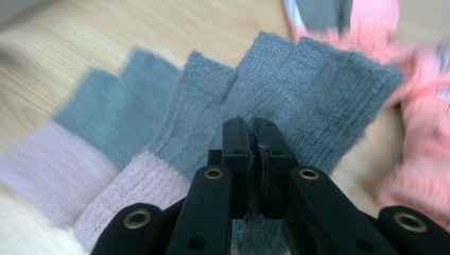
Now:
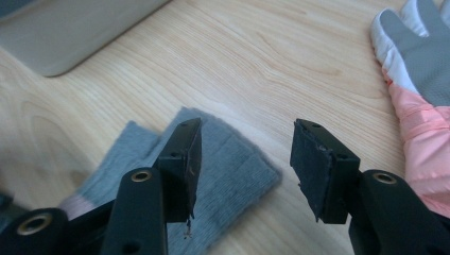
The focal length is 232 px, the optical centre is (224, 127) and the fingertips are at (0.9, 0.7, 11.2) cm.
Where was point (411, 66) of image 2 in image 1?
[302, 11]
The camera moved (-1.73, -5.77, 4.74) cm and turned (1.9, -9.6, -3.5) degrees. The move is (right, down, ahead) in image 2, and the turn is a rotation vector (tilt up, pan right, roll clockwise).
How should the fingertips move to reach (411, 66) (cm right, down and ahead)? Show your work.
In image 1: (302, 11)
Lens distortion: small
Without the rotation = (302, 11) rotated by (-1.9, 9.6, 3.5) degrees = (354, 18)
Parallax in x = 354 - 411 = -57 px
Pixels from centre = 354 - 224 = 130 px
Depth = (focal length × move right - pixels from centre × move ahead) / parallax = (232 × (-1.73) - 130 × 4.74) / (-57) = (-401.36 - 616.2) / (-57) = -1017.56 / (-57) = 17.9 cm
Right of the camera ≈ 14.6 cm
Down from the camera ≈ -4.8 cm
From the fingertips = (right, down, depth) - fingertips = (14.6, -4.8, 17.9) - (0.9, 0.7, 11.2) = (13.7, -5.5, 6.7) cm
If I closed now, would that point be between the fingertips? no
